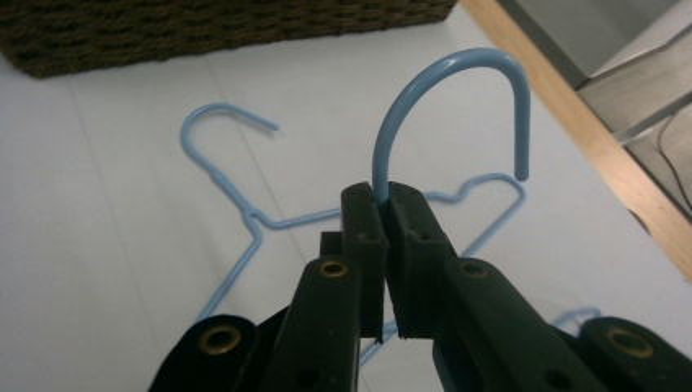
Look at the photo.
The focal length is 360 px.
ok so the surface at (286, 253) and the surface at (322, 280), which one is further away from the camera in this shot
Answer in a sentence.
That's the surface at (286, 253).

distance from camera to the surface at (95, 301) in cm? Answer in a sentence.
It's about 18.7 cm away.

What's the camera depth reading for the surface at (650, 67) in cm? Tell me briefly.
180.7 cm or so.

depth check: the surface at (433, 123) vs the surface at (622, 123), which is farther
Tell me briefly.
the surface at (622, 123)

